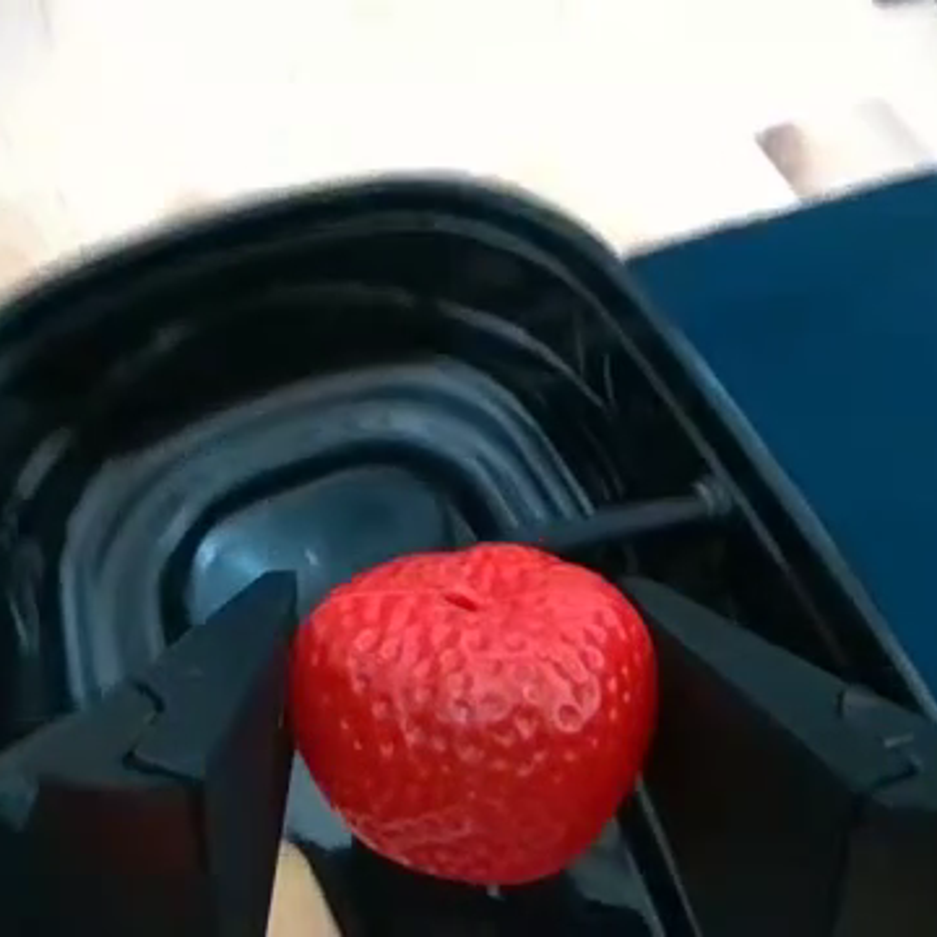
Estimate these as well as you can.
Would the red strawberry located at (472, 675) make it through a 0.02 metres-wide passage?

No

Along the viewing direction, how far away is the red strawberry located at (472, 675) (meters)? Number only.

0.076

